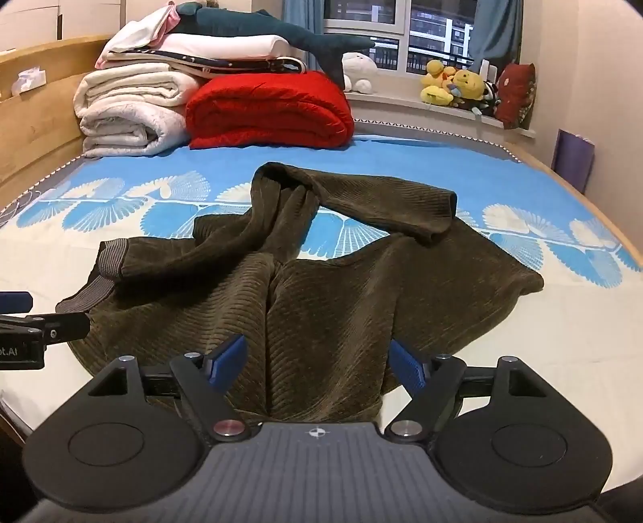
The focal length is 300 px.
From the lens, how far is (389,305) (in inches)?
12.54

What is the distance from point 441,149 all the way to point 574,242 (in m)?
0.617

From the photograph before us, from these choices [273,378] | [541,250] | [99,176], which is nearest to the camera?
[273,378]

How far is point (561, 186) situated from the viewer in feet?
2.552

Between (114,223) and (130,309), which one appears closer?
(130,309)

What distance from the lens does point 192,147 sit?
89.8cm

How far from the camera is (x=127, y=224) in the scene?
20.36 inches

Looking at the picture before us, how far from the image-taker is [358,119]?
4.098ft

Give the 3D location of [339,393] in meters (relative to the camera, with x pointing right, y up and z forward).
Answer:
(0.016, -0.098, 0.227)

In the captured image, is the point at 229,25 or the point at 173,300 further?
the point at 229,25

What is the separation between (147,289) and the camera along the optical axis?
34.3cm

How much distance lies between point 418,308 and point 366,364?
5.14 inches

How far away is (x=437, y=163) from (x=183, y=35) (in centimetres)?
104.0

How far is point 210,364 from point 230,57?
105.7 centimetres

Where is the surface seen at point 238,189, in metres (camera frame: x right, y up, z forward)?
(-0.184, 0.184, 0.644)

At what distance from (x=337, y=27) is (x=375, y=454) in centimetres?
227.7

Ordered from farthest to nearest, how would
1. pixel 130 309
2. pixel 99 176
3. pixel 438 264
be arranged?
pixel 99 176
pixel 438 264
pixel 130 309

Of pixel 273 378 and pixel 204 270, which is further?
pixel 204 270

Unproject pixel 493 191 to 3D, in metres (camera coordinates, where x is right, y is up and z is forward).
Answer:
(0.484, 0.223, 0.716)

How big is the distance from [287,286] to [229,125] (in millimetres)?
779

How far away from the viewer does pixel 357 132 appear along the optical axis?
3.527 feet

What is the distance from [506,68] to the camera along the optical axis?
107.0cm

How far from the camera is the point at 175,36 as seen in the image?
772 mm
